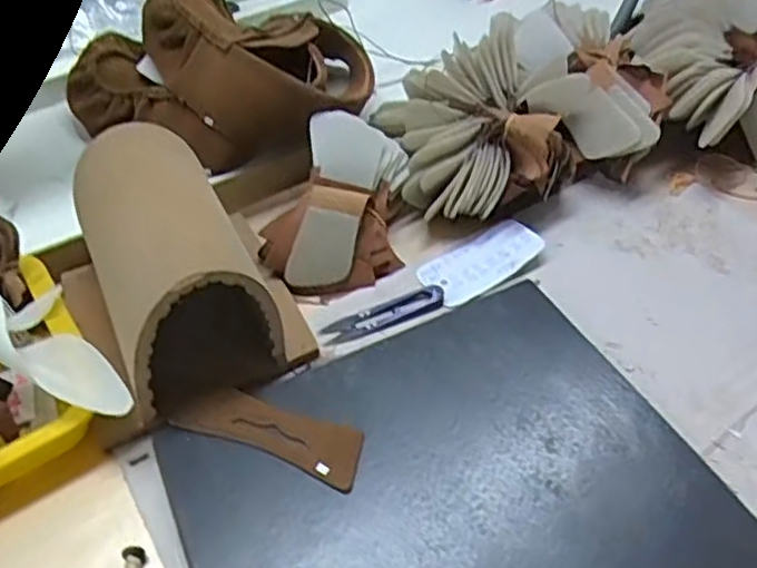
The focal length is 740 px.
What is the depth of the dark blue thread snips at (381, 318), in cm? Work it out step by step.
Edges: (320, 335), (443, 289)
Real size ≈ 10.2 cm
Apparent size = √((443 - 320)² + (335 - 289)²) = 131 px
Distance from the camera = focal length × real size / apparent size = 740 × 10.2 / 131 = 57.6 cm
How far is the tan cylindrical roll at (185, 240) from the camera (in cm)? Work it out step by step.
Edges: (80, 160), (153, 415)
Real size ≈ 19.3 cm
Apparent size = √((153 - 80)² + (415 - 160)²) = 265 px
Distance from the camera = focal length × real size / apparent size = 740 × 19.3 / 265 = 53.9 cm
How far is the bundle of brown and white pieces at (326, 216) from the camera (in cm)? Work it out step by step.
Edges: (334, 110), (334, 294)
Real size ≈ 15.3 cm
Apparent size = 294 - 110 = 184 px
Distance from the camera = focal length × real size / apparent size = 740 × 15.3 / 184 = 61.5 cm
